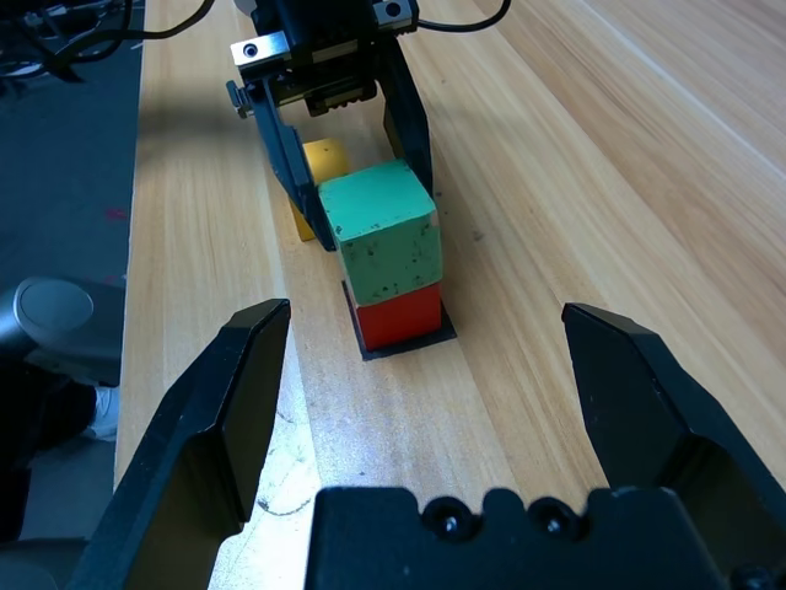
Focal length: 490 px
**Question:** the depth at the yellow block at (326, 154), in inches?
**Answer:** approximately 11.0 in

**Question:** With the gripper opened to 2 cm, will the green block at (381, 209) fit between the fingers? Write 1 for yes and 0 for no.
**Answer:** 0

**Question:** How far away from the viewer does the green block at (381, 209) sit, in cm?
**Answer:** approximately 19.4 cm

